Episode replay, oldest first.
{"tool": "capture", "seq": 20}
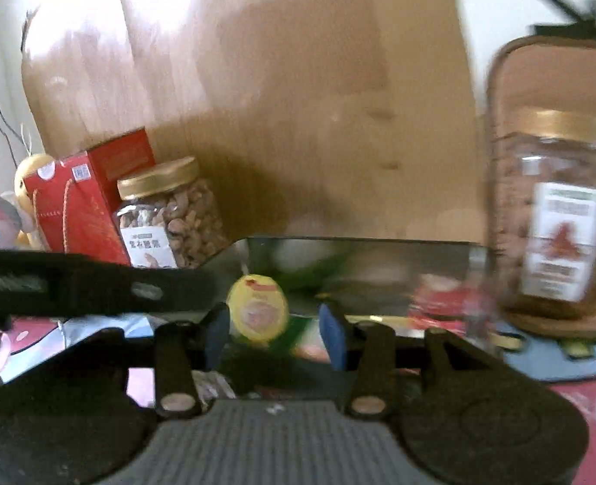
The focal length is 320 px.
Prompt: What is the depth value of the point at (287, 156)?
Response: Approximately 35.1 cm

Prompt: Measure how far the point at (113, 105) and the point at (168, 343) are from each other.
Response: Approximately 45.5 cm

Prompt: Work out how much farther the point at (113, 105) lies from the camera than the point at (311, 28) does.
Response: Approximately 12.3 cm

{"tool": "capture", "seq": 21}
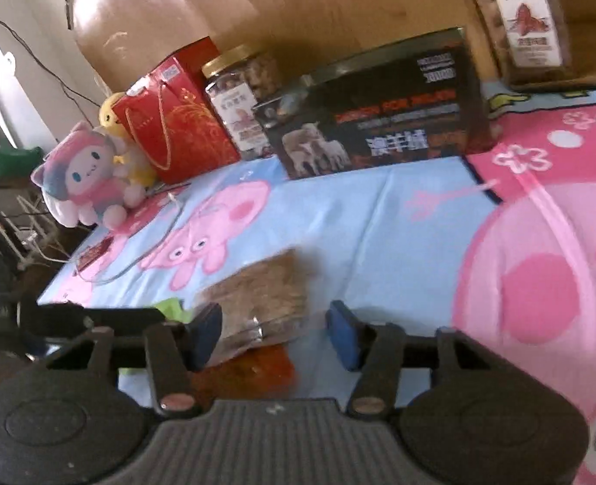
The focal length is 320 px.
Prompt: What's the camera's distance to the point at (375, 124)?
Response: Approximately 23.2 cm

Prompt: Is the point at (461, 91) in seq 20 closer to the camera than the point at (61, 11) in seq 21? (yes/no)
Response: Yes

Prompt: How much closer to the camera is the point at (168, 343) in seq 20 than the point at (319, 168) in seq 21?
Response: 20.5 cm

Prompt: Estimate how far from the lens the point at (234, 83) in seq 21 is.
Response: Approximately 37.0 cm

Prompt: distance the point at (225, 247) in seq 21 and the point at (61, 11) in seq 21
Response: Approximately 79.5 cm

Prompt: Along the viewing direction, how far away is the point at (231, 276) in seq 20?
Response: Approximately 26.2 cm

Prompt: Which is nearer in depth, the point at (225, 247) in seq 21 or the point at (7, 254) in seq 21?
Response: The point at (225, 247) in seq 21

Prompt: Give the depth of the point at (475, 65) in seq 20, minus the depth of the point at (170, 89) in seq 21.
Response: -16.9 cm

